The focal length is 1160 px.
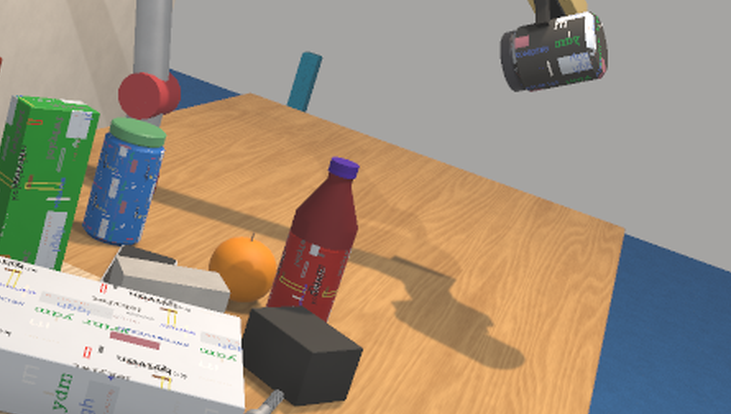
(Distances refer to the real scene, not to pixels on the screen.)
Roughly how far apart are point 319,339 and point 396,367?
0.185 metres

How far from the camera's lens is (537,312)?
1651 mm

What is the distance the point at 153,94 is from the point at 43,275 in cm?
50.8

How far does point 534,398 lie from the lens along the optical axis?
132.9cm

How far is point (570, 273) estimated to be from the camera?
1919 millimetres

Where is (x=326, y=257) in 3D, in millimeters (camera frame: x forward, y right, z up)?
(1188, -40, -51)

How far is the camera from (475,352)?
4.635ft

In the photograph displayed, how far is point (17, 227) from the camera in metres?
1.144

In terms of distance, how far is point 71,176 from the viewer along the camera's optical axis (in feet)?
3.833

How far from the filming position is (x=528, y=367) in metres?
1.422

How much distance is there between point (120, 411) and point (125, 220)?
461 mm

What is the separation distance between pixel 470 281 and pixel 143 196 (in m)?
0.546

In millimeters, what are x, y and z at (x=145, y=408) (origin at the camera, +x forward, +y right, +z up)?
(928, -178, -163)

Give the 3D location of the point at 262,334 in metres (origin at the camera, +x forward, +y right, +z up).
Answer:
(1.136, -0.101, -0.125)

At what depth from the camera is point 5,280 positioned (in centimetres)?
102.7

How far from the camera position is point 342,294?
4.784ft
